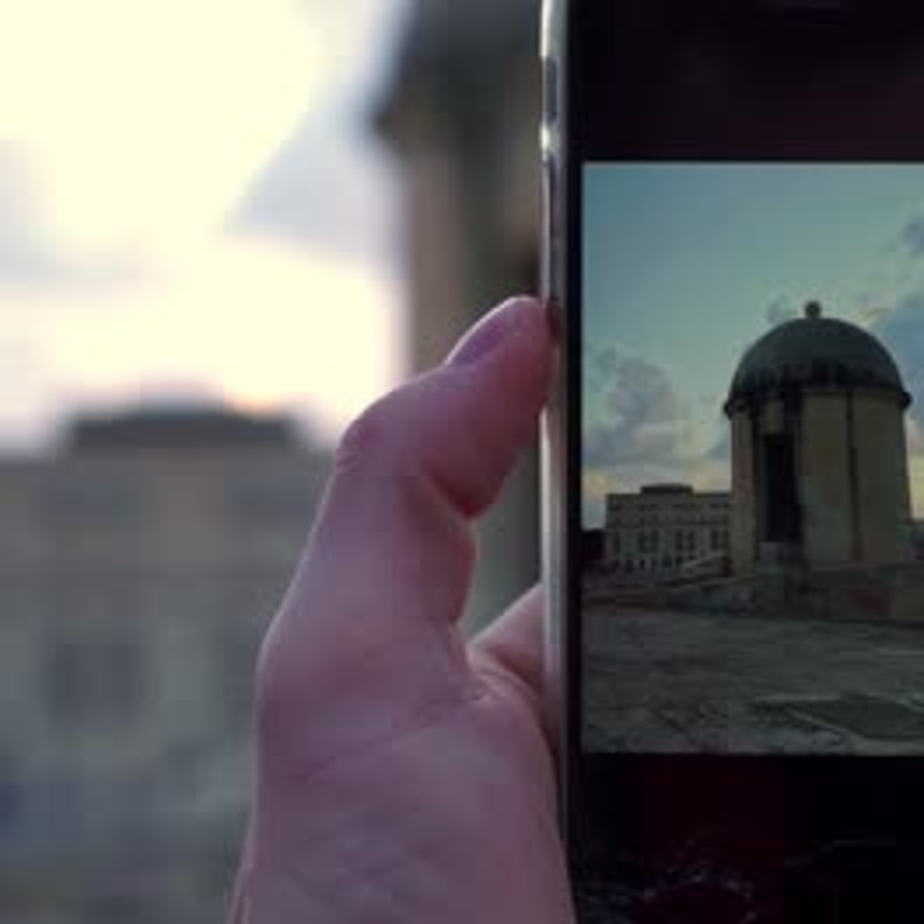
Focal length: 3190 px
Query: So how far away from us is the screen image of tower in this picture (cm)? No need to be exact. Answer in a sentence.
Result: It's roughly 43 cm from the lens.
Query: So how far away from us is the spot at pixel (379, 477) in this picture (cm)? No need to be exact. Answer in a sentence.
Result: It's roughly 42 cm from the lens.
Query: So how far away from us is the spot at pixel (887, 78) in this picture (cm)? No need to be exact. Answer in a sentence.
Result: It's roughly 43 cm from the lens.
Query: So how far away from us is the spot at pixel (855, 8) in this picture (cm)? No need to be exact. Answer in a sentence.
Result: It's roughly 43 cm from the lens.
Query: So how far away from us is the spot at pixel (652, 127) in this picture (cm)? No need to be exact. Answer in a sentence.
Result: It's roughly 42 cm from the lens.
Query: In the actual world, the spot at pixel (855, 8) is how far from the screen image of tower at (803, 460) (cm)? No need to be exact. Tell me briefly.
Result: Approximately 6 cm.
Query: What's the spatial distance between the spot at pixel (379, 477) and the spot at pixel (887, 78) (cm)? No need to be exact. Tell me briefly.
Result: Looks like 9 cm.
